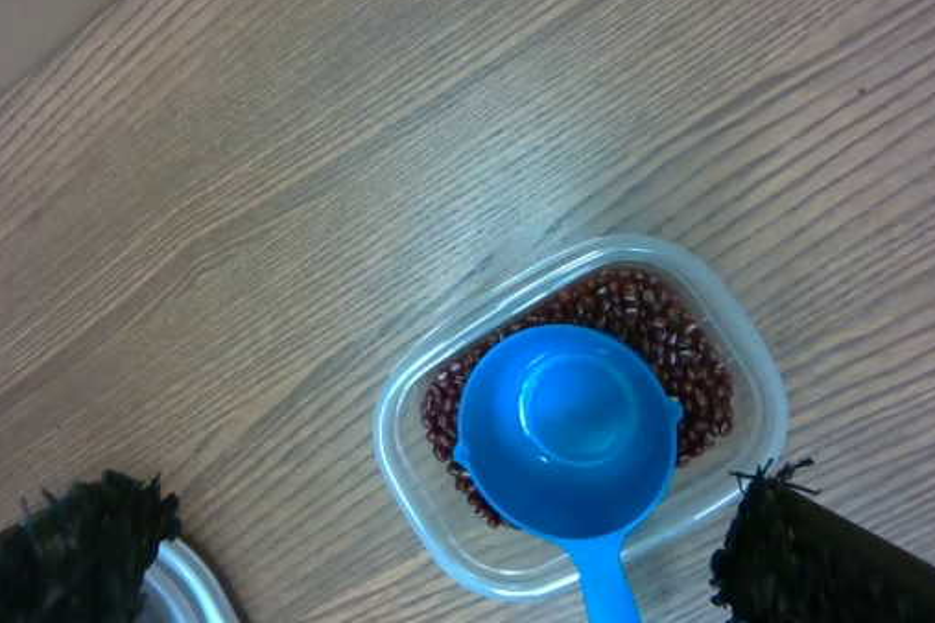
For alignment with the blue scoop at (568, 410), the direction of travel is right.
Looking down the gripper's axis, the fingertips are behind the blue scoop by 15.3 cm.
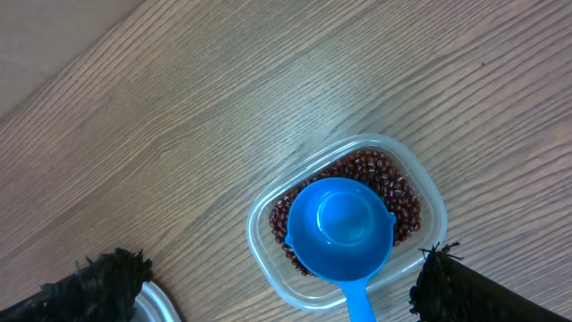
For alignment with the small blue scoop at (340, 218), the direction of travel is right.
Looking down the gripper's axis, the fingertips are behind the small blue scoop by 15.3 cm.
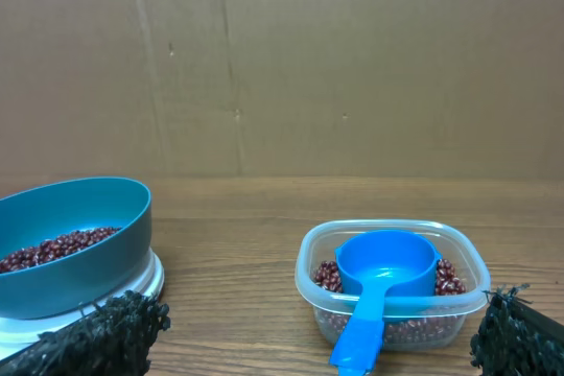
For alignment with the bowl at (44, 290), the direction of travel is left.
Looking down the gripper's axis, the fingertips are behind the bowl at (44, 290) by 12.5 cm.
